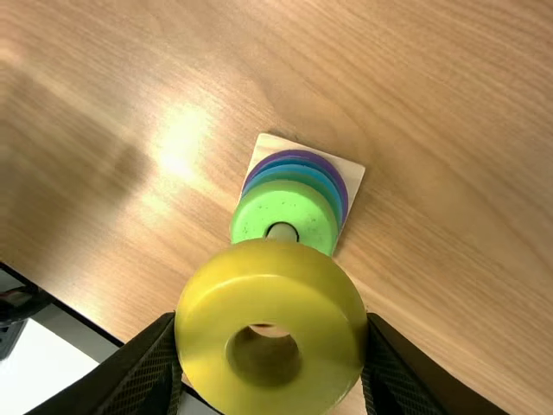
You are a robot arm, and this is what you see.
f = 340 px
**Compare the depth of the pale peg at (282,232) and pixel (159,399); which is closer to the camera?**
pixel (159,399)

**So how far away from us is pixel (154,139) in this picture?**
11.0 in

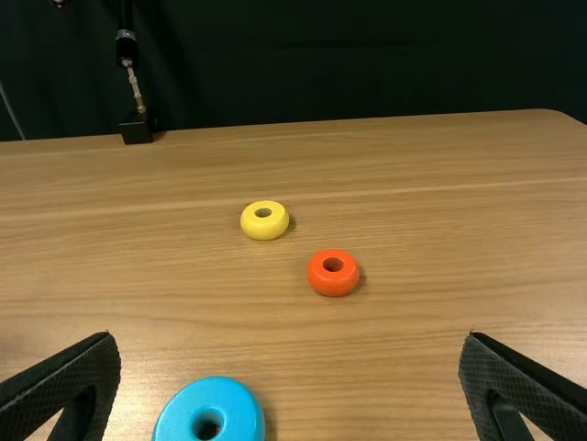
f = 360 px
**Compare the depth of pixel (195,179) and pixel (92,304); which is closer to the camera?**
pixel (92,304)

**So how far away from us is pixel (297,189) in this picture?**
16.9 in

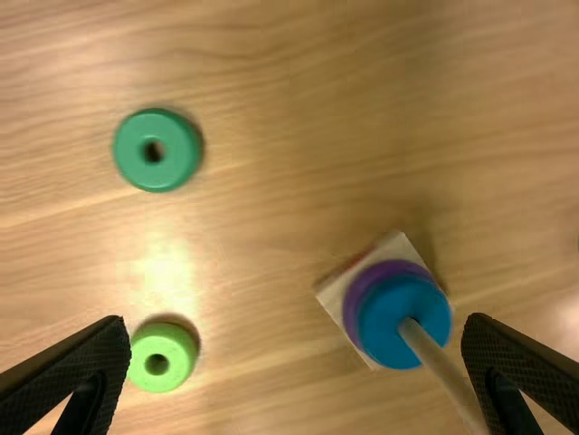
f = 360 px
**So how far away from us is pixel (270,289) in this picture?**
11.2 in

